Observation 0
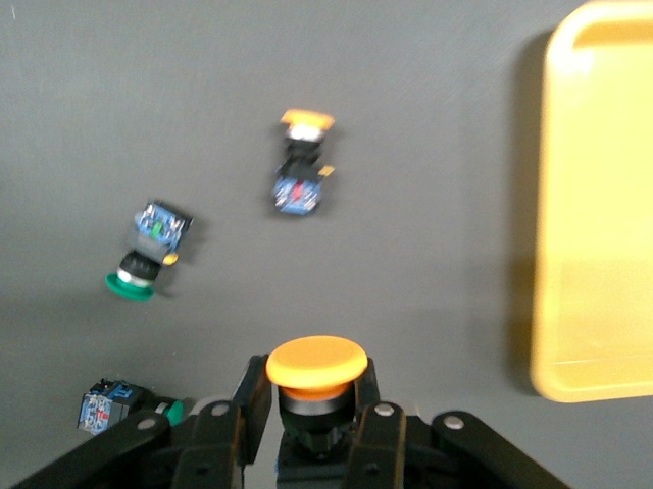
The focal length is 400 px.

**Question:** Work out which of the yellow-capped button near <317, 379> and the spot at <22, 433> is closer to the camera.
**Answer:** the yellow-capped button near <317, 379>

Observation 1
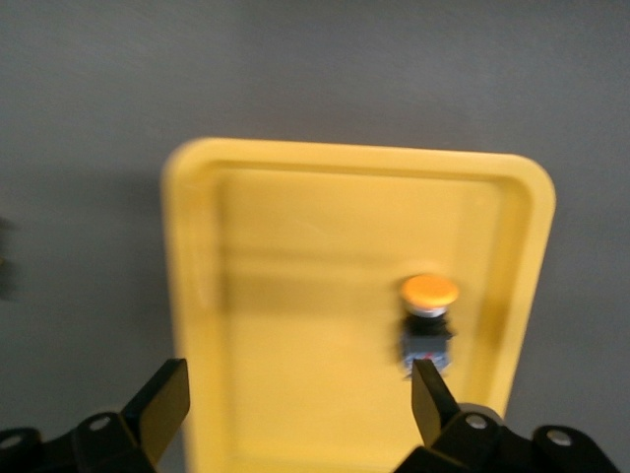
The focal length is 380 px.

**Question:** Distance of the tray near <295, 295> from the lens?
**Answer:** 0.317 meters

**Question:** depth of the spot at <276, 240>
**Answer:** 0.303 meters

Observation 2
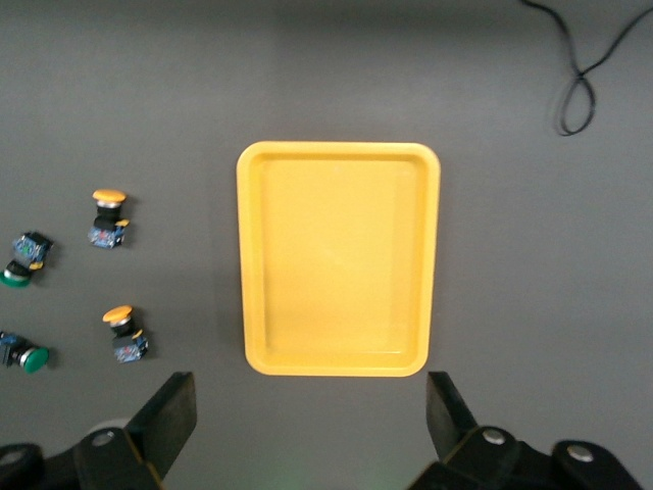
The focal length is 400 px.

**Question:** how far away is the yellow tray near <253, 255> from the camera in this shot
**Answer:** 0.555 meters

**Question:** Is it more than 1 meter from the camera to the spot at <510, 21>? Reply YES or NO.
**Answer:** NO

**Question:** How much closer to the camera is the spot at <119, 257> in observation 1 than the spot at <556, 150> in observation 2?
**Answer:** 0.219 meters

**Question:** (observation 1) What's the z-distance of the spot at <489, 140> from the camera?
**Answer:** 0.274 meters

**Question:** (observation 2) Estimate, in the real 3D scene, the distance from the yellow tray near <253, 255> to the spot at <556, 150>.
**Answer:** 0.443 meters

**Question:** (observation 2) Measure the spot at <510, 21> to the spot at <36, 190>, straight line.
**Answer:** 0.693 meters

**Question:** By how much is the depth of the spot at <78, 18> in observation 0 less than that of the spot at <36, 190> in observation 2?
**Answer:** 0.266 meters

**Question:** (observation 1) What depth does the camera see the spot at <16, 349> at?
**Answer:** 0.353 meters

